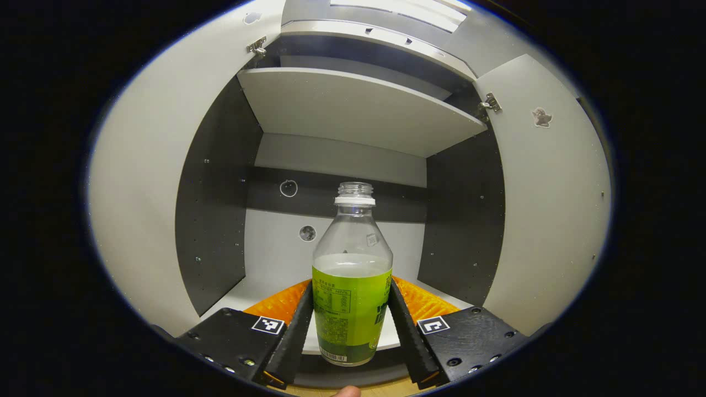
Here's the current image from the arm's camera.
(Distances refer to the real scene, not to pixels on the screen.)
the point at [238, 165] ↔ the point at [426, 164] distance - 18.8 inches
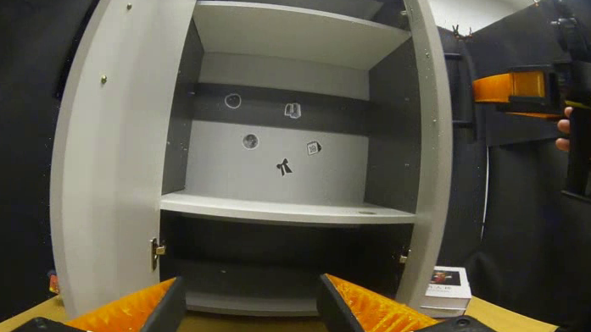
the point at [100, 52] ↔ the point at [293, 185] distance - 22.4 inches
